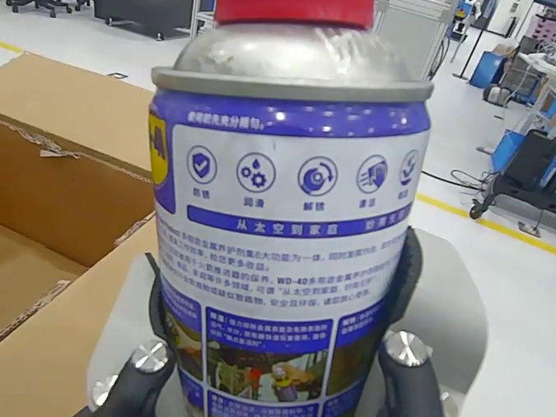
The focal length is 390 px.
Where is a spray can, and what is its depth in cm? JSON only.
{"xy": [283, 208], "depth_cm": 7.2}
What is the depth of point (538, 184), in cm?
219.9
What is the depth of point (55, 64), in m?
0.459
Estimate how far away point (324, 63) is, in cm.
6.9
